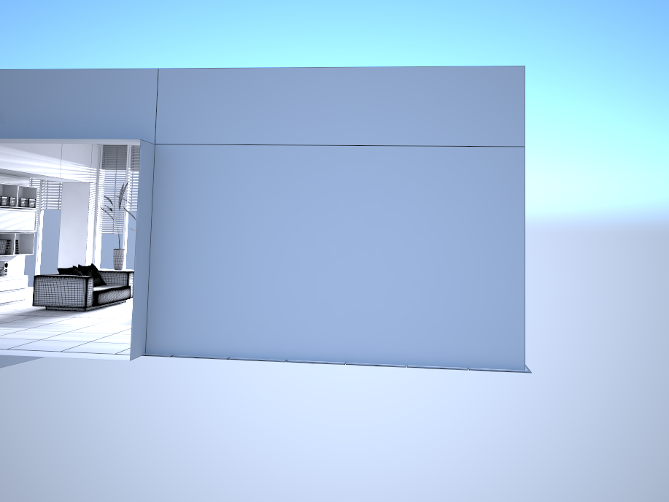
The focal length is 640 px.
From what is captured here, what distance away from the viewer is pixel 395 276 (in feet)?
21.7

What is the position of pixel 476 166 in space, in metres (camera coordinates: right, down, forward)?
(1.45, -0.85, 6.46)

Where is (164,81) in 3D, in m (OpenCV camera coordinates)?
(-1.85, -1.84, 6.87)

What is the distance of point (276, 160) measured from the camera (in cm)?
673

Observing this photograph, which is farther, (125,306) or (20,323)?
(125,306)

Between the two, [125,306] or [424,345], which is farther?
[125,306]

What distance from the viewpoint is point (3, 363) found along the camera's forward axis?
746 inches

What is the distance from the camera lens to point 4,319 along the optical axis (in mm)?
9218

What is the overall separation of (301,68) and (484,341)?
3371mm

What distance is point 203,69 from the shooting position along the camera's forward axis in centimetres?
681

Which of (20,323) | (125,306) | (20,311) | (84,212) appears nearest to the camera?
(20,323)

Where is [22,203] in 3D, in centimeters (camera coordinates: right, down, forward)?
(-558, -85, 1164)

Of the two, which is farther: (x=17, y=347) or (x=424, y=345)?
(x=17, y=347)

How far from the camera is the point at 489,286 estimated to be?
21.3ft

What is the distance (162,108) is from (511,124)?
12.1ft

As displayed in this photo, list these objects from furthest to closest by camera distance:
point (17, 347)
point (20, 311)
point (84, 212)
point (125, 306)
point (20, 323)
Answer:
point (84, 212), point (125, 306), point (20, 311), point (20, 323), point (17, 347)

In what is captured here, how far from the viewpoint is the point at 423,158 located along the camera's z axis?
6.53 meters

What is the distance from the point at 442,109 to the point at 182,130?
9.13 feet

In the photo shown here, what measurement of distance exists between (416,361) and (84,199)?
923 cm

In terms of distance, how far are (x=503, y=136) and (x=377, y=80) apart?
142 cm

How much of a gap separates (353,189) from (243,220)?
3.96 ft

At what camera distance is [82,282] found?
10.1 metres

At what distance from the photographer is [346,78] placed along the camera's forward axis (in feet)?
21.7
